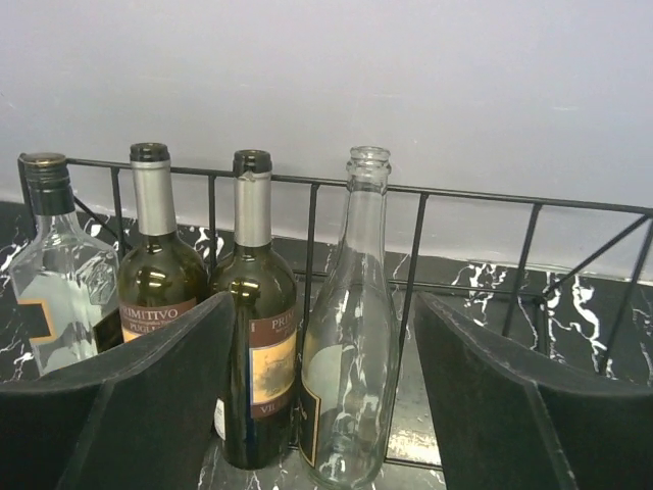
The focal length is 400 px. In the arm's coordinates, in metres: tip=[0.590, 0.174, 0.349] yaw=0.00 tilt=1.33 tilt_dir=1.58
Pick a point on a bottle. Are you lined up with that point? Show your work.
Bottle: at (255, 405)
Spot straight below the gripper: (338, 381)
Offset right in the image ≈ -0.072 m
Offset up in the image ≈ -0.015 m
Image right, in the arm's axes = (cos(yaw), sin(yaw)) = (cos(0.00), sin(0.00)) = (1.000, 0.000)
Image up, in the arm's axes = (-sin(yaw), cos(yaw)) = (0.000, 1.000)
Move = offset right × image right + offset up × image up = -0.072 × (1.000, 0.000) + (-0.015) × (0.000, 1.000) = (-0.072, -0.015) m
Goal = tip + move = (0.590, 0.174) + (-0.072, -0.015) = (0.518, 0.159) m
Distance to move = √((-0.072)² + (-0.015)²) = 0.074 m
Lined up (within 0.02 m)? 0.074 ≥ 0.02, so no
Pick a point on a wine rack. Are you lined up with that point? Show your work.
Wine rack: at (538, 298)
Spot straight below the gripper: (338, 381)
Offset right in the image ≈ 0.237 m
Offset up in the image ≈ 0.113 m
Image right, in the arm's axes = (cos(yaw), sin(yaw)) = (cos(0.00), sin(0.00)) = (1.000, 0.000)
Image up, in the arm's axes = (-sin(yaw), cos(yaw)) = (0.000, 1.000)
Move = offset right × image right + offset up × image up = 0.237 × (1.000, 0.000) + 0.113 × (0.000, 1.000) = (0.237, 0.113) m
Goal = tip + move = (0.590, 0.174) + (0.237, 0.113) = (0.827, 0.287) m
Distance to move = √(0.237² + 0.113²) = 0.263 m
Lined up (within 0.02 m)? 0.263 ≥ 0.02, so no
